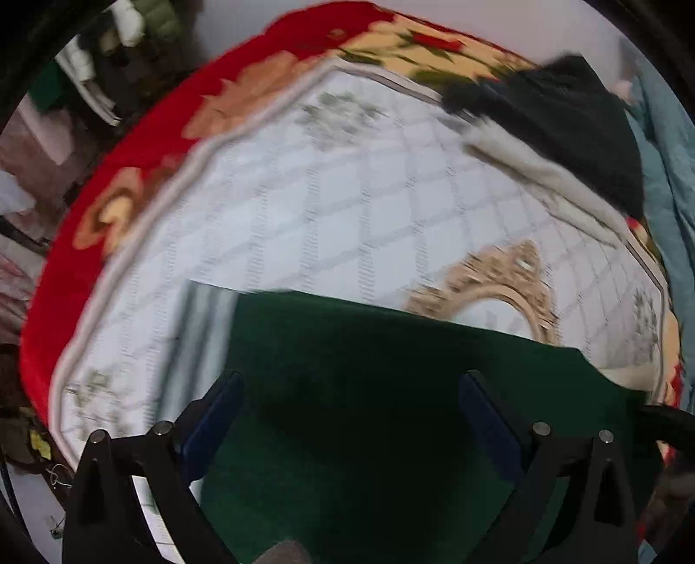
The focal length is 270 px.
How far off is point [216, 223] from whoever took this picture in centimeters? about 25.0cm
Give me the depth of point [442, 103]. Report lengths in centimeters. about 26.3cm
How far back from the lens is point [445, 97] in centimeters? about 25.2cm
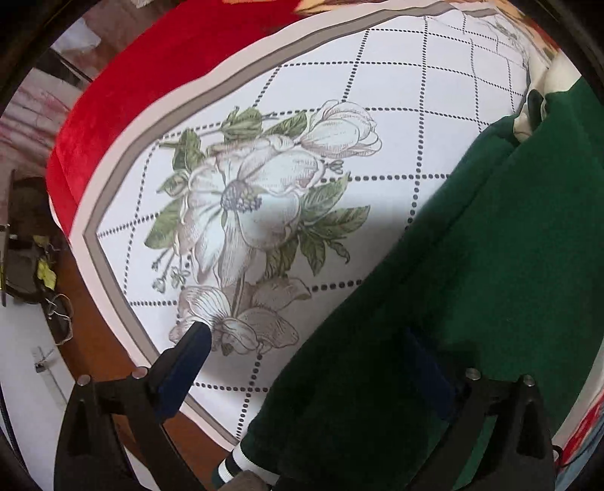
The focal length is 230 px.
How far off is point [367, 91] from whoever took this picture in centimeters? about 11.4cm
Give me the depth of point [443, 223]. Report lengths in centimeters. about 10.2cm
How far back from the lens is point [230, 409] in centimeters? about 11.2cm
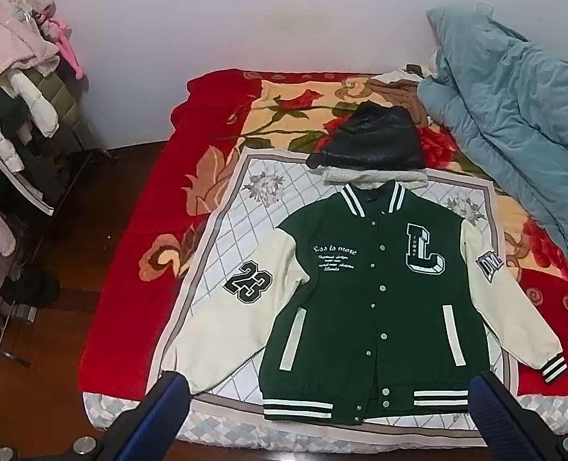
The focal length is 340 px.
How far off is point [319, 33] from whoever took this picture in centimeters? about 120.8cm
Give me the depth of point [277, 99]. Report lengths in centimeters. about 124.7cm
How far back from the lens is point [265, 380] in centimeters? about 58.8cm
